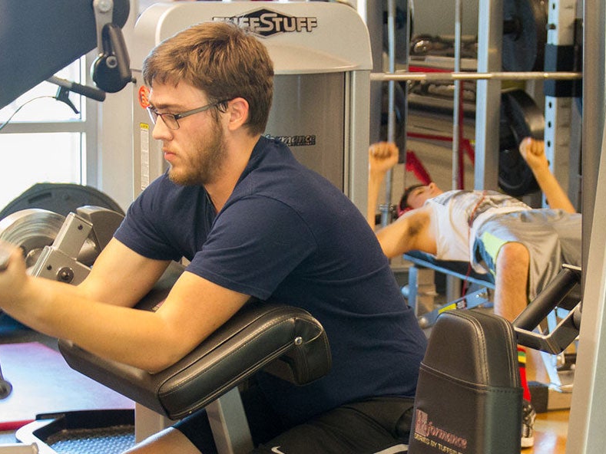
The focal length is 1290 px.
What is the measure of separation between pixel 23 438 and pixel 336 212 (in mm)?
1660

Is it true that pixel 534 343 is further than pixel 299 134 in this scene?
No

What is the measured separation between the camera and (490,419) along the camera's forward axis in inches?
51.5

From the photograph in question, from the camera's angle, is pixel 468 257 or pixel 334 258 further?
pixel 468 257

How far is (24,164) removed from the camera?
5633 mm

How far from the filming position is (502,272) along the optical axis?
361 cm

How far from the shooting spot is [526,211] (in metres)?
3.86

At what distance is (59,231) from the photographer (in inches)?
85.1

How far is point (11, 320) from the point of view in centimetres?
508

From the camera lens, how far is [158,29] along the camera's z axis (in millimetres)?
2806

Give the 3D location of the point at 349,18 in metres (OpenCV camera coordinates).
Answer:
(0.11, -0.49, 3.03)

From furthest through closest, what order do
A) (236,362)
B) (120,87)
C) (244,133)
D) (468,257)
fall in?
(468,257), (120,87), (244,133), (236,362)

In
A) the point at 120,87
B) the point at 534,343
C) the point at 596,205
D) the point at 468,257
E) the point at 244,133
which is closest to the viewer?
the point at 596,205

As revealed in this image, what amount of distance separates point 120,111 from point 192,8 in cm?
272

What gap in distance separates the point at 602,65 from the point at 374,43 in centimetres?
254

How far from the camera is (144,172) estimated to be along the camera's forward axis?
9.73ft

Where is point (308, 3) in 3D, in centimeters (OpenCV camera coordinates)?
(1, -52, 299)

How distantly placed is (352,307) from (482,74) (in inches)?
71.4

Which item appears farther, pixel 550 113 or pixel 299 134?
pixel 550 113

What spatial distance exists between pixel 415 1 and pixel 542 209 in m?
1.38

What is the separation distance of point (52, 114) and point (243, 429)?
3.82 m

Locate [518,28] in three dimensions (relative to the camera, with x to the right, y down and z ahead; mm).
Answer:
(756, -699, 4493)

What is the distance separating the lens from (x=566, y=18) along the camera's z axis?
3975 millimetres
